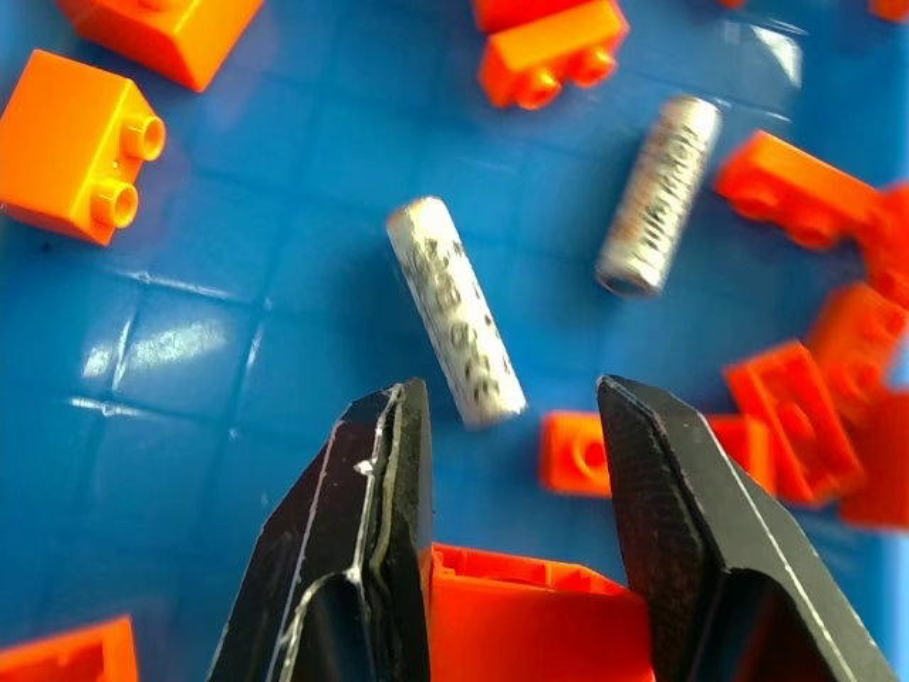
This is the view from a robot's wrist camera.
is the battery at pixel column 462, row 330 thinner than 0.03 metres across yep
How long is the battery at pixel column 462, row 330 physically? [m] 0.05 metres, roughly.
